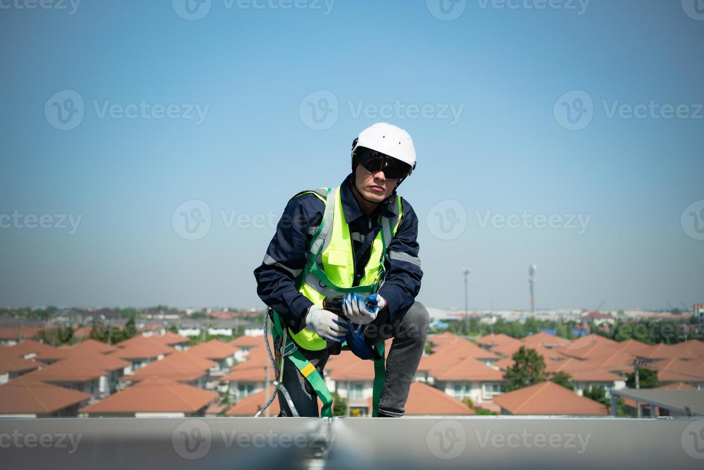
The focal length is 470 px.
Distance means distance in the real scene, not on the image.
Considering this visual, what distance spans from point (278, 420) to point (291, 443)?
10 cm

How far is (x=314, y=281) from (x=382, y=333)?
1.39 feet

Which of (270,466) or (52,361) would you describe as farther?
(52,361)

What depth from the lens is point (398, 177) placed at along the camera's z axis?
236 cm

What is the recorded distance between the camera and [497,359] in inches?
2136

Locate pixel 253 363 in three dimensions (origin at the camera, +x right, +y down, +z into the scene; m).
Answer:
(-10.36, 13.54, 49.00)

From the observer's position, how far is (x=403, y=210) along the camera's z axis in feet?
8.17

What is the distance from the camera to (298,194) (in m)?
2.32

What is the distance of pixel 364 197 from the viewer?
7.70ft

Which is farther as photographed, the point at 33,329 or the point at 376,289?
the point at 33,329

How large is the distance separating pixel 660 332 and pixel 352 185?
53262mm

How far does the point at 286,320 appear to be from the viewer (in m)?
2.19

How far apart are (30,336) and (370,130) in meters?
53.7

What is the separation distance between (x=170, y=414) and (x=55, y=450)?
117 feet

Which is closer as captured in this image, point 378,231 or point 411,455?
point 411,455

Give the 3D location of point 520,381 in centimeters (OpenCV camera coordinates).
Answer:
(1549, 1342, 4269)

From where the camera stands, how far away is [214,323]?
76938 mm

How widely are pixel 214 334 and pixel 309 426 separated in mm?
75661

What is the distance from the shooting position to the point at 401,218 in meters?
2.46

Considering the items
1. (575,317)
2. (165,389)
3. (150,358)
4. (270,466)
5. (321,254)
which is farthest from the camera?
(575,317)

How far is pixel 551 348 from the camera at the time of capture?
2395 inches

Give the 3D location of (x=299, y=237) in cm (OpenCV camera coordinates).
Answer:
(-25, 1, 220)

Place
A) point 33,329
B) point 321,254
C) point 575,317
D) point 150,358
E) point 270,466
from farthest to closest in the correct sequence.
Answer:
point 575,317, point 150,358, point 33,329, point 321,254, point 270,466
